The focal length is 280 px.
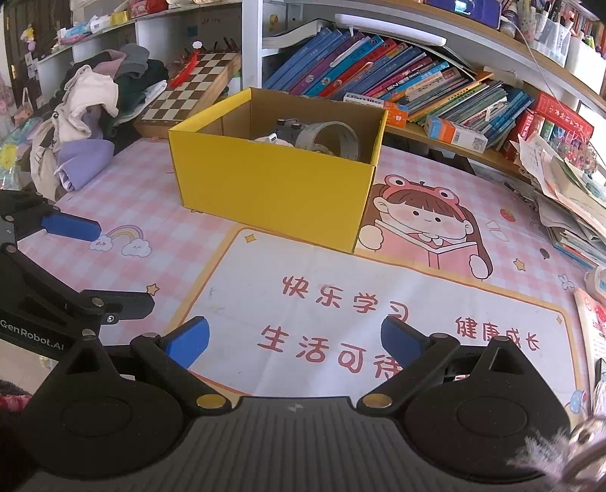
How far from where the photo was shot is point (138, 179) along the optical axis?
425 millimetres

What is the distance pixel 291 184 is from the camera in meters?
0.287

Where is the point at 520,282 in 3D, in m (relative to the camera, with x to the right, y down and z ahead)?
(0.330, 0.045, 0.309)

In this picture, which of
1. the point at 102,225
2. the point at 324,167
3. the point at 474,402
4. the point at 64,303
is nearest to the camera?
the point at 474,402

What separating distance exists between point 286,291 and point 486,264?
283 millimetres

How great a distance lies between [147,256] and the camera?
0.310m

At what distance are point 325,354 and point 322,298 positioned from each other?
2.42 inches

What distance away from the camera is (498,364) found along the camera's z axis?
0.066 m

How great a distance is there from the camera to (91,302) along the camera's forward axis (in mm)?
117

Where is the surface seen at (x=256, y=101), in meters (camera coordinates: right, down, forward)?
(-0.063, -0.261, 0.441)

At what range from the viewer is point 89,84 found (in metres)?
0.421

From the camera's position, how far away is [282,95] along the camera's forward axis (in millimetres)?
420

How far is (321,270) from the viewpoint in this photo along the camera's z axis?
311mm

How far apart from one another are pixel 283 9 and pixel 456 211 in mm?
712

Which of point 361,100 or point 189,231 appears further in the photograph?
point 361,100

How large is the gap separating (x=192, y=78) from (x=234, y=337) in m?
0.588

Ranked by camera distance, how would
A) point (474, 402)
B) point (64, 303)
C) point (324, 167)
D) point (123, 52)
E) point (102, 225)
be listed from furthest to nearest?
point (123, 52)
point (102, 225)
point (324, 167)
point (64, 303)
point (474, 402)

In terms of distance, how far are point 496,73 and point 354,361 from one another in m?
0.715

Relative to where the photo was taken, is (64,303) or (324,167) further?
(324,167)

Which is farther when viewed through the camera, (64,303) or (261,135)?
(261,135)

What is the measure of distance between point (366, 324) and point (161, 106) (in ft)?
1.924

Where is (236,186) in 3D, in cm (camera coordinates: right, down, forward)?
(-6.4, -7.5, 31.5)

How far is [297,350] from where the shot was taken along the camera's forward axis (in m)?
0.245
